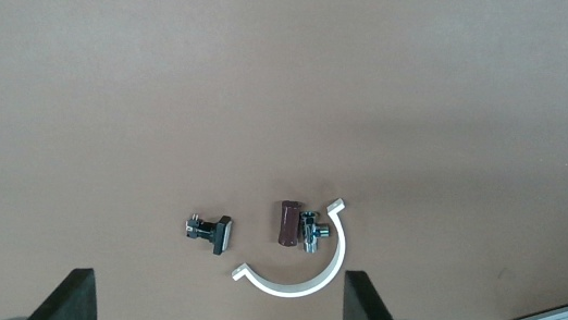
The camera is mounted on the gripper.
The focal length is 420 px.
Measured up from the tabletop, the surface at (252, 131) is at 0.000 metres.
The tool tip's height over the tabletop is 0.452 metres.
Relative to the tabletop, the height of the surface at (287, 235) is 0.024 metres.
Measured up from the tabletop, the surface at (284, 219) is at 0.021 metres.
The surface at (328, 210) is 0.017 metres above the tabletop.
